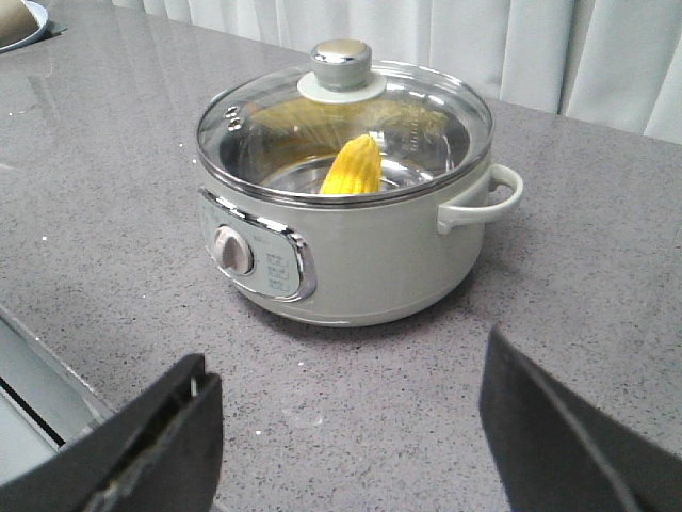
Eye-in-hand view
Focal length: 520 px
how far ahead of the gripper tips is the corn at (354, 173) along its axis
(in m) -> 0.343 m ahead.
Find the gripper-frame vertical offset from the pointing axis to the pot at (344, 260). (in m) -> The gripper's vertical error to the pot at (344, 260), expressed in its own frame, is 0.068 m down.
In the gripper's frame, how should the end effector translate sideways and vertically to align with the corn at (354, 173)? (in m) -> Move the gripper 0.009 m to the right and 0.030 m down.
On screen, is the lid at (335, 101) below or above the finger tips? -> The lid at (335, 101) appears above the finger tips in the image.
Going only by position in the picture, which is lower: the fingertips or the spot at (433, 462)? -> The spot at (433, 462) is lower in the picture.
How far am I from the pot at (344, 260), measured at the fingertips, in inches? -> It's 9.8 in.
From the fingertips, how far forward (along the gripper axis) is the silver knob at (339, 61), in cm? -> Roughly 30.6 cm ahead of the tips.
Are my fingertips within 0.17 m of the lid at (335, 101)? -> nope
